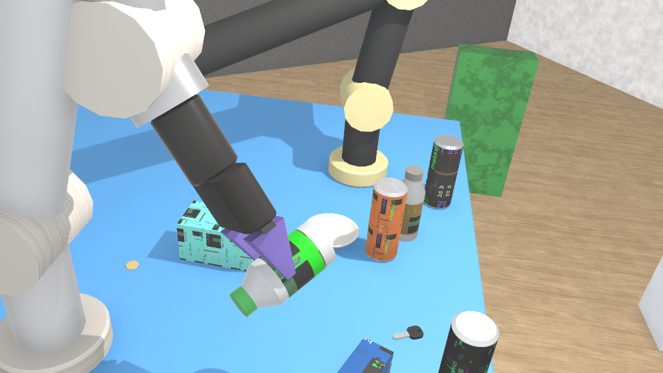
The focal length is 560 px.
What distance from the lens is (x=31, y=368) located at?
653 mm

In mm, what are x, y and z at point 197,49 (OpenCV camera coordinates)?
(-136, -139, 570)

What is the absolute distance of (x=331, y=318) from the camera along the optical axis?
80.1 centimetres

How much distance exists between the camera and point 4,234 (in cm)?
55.2

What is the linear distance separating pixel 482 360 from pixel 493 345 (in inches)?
0.84

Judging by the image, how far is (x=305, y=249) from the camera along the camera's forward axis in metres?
0.593

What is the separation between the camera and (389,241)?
89.0 centimetres

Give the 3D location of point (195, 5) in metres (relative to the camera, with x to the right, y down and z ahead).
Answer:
(-0.136, -0.181, 0.561)

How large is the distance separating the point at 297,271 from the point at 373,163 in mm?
557

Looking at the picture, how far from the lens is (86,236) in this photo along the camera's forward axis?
916 millimetres

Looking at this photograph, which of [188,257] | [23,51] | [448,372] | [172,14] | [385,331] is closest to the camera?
[23,51]

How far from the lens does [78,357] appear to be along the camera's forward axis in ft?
2.204

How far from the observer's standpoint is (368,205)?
105.2 cm

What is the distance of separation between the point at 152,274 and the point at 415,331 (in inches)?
15.79

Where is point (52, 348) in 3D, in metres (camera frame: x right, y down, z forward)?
(-0.335, 0.194, 0.673)

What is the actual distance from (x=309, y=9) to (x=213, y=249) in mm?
401

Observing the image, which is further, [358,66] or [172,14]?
[358,66]

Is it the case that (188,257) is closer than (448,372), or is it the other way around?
(448,372)

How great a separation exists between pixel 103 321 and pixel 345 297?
0.337 metres

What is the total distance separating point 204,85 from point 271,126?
759 millimetres

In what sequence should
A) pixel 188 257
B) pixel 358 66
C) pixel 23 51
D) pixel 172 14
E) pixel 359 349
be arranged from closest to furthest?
pixel 23 51
pixel 172 14
pixel 359 349
pixel 188 257
pixel 358 66

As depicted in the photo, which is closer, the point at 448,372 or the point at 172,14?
the point at 172,14

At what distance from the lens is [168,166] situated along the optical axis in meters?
1.118
